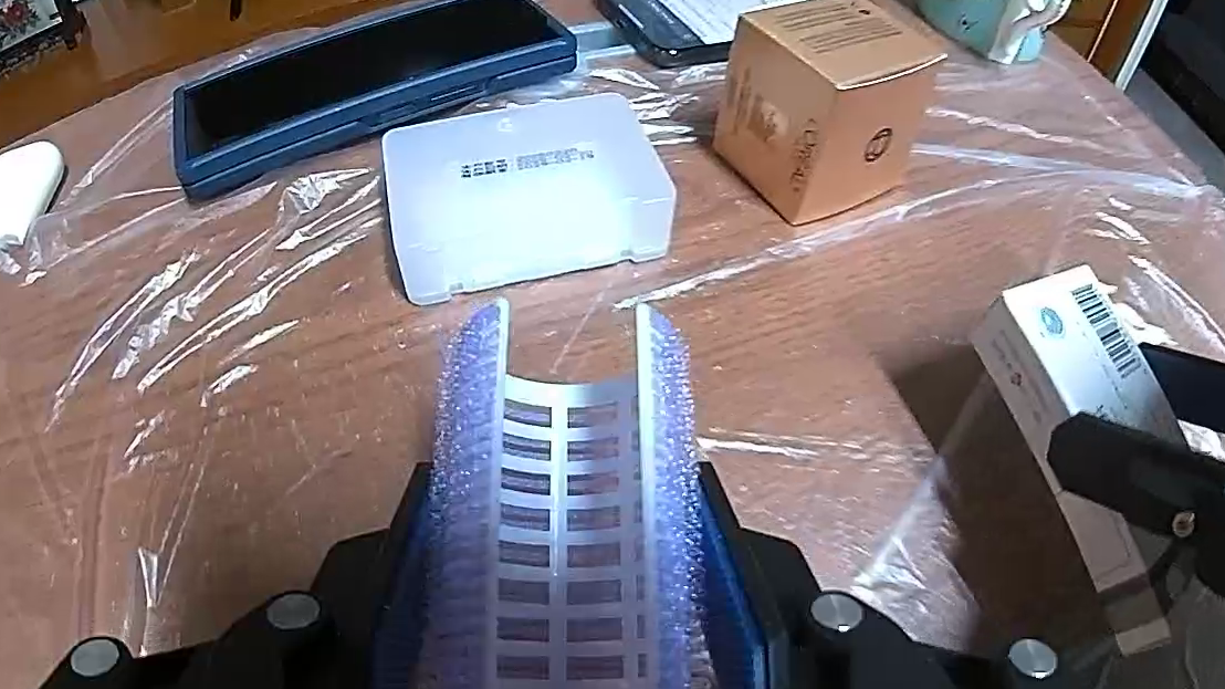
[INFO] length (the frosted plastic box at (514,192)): 3.2 inches.
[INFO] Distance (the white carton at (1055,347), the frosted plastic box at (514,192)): 5.8 inches.
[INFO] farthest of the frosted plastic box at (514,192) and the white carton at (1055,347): The frosted plastic box.
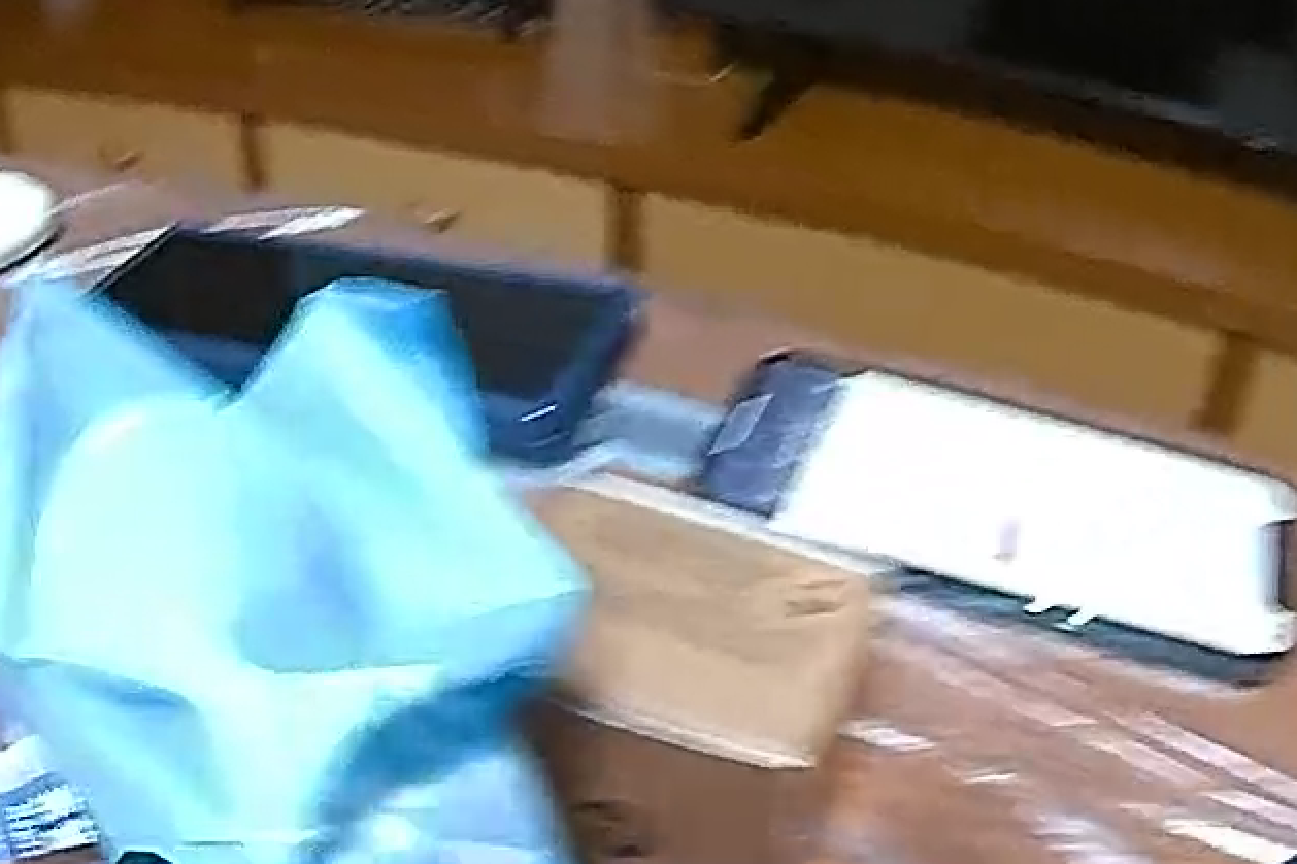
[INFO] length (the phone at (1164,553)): 5.8 inches.
